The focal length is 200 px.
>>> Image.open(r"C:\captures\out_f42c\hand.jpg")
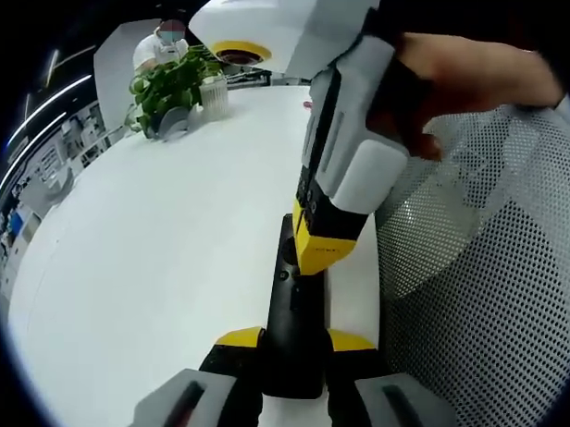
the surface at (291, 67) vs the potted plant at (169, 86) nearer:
The surface at (291, 67).
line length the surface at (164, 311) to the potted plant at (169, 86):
60 centimeters.
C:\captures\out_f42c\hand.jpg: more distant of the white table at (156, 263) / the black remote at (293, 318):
The white table.
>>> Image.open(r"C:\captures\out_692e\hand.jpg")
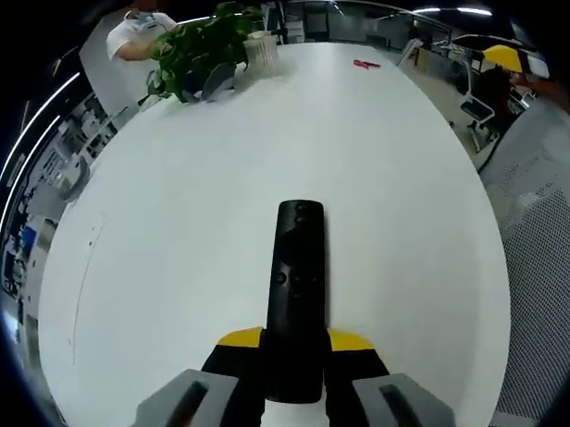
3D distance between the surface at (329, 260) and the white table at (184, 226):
15 centimeters.
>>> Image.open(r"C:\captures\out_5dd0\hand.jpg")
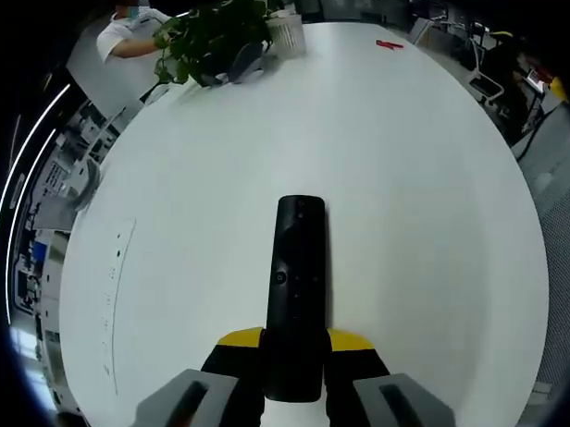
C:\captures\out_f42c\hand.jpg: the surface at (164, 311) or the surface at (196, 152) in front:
The surface at (164, 311).
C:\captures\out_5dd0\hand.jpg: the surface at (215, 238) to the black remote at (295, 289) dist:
10 centimeters.
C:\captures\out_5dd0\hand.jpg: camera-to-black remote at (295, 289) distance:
11 centimeters.
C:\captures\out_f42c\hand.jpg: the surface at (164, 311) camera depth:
13 centimeters.
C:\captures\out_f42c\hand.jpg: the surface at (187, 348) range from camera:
11 centimeters.
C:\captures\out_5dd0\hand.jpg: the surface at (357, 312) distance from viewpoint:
12 centimeters.
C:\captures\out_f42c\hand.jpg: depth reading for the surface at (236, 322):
12 centimeters.
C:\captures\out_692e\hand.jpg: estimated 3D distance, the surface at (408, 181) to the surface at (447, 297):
12 centimeters.
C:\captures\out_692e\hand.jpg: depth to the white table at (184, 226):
19 centimeters.
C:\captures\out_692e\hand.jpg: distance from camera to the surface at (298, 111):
28 centimeters.
